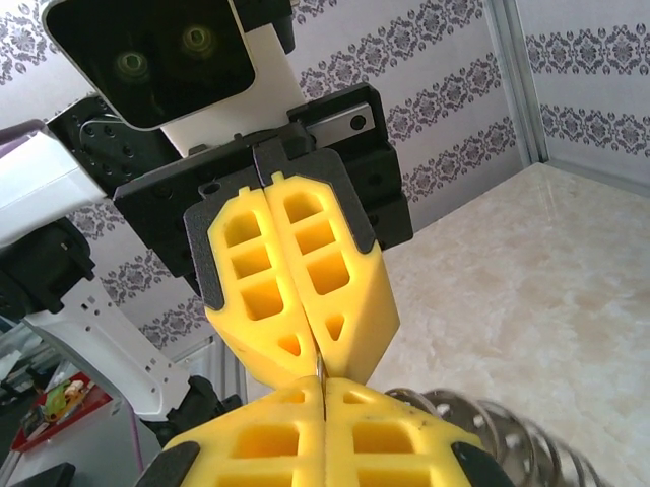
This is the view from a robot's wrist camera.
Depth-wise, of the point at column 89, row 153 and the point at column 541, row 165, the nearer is the point at column 89, row 153.
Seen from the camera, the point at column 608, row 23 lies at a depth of 0.565 m.
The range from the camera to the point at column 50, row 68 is 0.609 m.
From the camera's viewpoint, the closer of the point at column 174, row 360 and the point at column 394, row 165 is the point at column 394, row 165.
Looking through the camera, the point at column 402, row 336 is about 0.615 m away.
